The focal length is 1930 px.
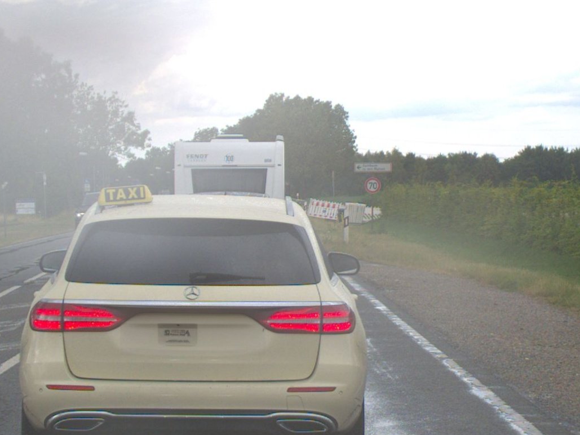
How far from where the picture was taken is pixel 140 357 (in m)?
9.36

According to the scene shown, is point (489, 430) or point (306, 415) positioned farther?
point (489, 430)

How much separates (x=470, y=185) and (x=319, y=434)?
6046 centimetres

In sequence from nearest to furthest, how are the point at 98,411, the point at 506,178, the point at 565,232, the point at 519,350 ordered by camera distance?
the point at 98,411 < the point at 519,350 < the point at 565,232 < the point at 506,178

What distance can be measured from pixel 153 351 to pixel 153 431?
39cm

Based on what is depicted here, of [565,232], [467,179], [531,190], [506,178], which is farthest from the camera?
[467,179]

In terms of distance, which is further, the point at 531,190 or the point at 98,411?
the point at 531,190

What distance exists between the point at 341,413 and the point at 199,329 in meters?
0.80

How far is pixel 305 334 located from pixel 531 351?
33.3ft

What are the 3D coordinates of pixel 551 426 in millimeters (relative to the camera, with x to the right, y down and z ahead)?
(1712, 1361, 12677)

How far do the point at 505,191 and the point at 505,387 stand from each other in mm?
44100

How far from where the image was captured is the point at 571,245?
46.3 meters

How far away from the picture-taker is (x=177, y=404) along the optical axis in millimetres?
9197

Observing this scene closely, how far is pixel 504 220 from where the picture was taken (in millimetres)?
58829

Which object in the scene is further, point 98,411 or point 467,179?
point 467,179

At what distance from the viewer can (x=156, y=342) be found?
938 centimetres

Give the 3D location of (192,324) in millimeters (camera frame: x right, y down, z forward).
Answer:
(-468, 512, 9292)

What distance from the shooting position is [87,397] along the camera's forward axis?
928 cm

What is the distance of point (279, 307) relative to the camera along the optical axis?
9.36 m

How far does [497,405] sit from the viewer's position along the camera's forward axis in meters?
13.4

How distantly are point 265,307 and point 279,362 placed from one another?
267 mm

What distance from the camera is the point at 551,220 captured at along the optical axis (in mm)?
49111

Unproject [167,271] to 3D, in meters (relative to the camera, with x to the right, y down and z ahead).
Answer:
(-0.60, 0.26, 9.40)
